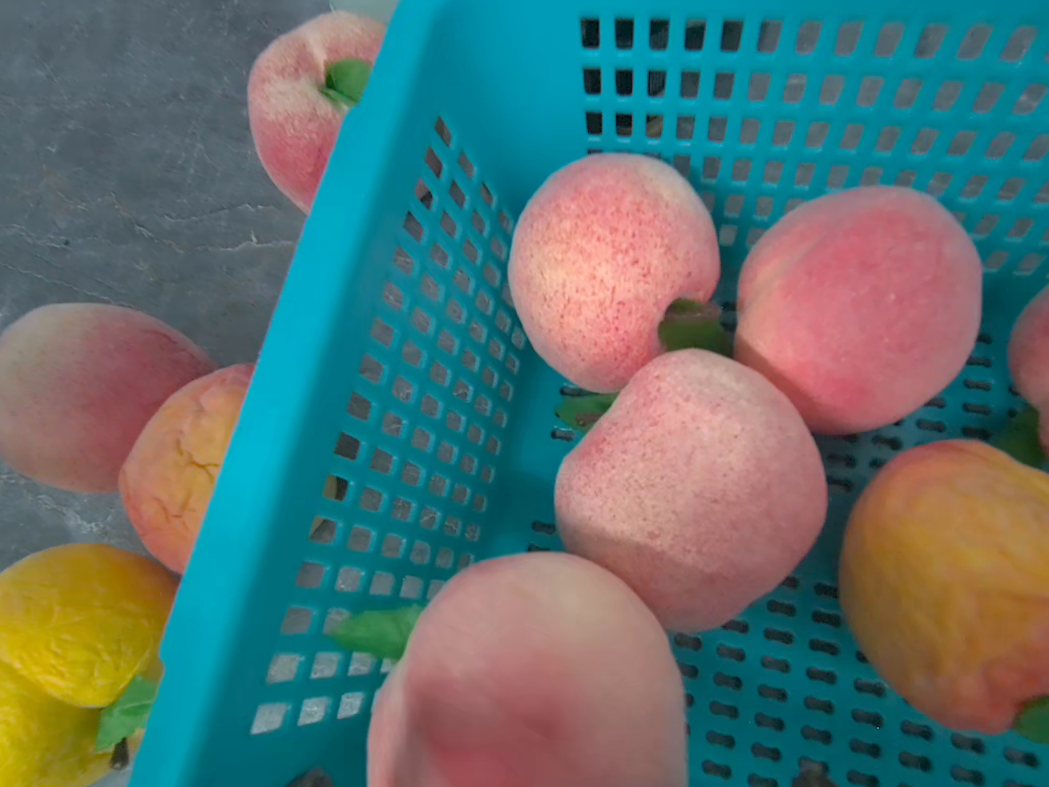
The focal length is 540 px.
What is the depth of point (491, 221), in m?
0.19
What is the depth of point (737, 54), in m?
0.16
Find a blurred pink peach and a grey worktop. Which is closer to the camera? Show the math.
Blurred pink peach: pixel (529, 732), depth ≈ 10.2 cm
Grey worktop: pixel (16, 167), depth ≈ 32.2 cm
Compare the depths: 10.2 < 32.2
Closer to the camera: blurred pink peach
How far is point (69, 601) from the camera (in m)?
0.17
